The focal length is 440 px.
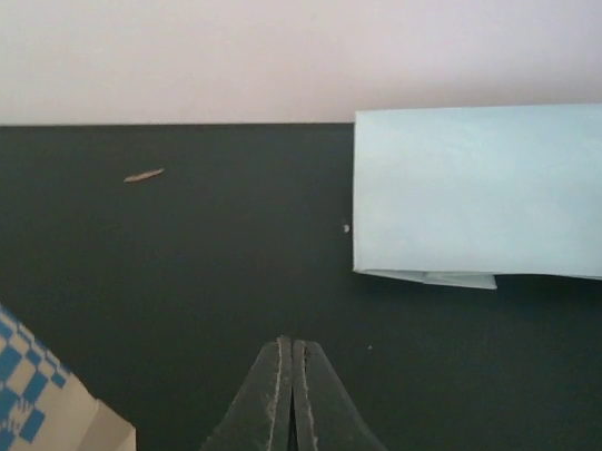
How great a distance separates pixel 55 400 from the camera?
7.40 inches

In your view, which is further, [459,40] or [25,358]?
[459,40]

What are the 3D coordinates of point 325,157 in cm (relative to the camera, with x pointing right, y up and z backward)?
(2.5, 7.0, -45.0)

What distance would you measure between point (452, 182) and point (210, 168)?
9.24 inches

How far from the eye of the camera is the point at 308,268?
0.354 meters

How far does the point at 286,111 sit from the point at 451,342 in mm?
317

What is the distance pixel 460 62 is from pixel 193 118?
30.7cm

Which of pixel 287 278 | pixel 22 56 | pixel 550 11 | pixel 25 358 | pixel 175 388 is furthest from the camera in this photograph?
pixel 22 56

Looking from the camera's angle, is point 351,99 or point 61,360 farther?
point 351,99

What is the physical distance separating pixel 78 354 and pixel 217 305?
0.351 ft

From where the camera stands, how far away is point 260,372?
0.078 metres

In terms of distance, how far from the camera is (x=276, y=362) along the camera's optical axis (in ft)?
0.272

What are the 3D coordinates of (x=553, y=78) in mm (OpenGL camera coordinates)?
(260, 152, -454)

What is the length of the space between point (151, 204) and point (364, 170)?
0.205 meters

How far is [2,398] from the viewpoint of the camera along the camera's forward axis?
16.0cm

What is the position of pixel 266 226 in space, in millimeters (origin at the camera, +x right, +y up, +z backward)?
(-31, -1, -389)

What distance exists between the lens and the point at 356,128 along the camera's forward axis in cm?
44.2

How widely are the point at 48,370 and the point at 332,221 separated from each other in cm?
25.6

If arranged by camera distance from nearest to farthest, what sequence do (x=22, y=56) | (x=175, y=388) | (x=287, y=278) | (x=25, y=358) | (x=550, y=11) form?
(x=25, y=358), (x=175, y=388), (x=287, y=278), (x=550, y=11), (x=22, y=56)

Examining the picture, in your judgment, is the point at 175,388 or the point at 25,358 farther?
the point at 175,388

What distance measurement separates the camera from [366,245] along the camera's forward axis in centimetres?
34.3

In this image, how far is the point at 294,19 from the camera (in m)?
0.430

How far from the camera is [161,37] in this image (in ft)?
1.484
